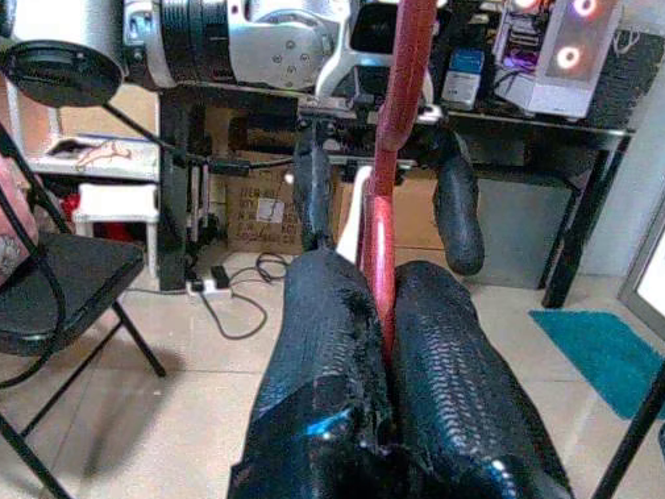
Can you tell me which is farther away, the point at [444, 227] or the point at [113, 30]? the point at [113, 30]
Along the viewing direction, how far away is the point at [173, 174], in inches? around 58.5 inches
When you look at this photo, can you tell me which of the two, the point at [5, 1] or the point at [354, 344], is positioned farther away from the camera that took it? the point at [5, 1]
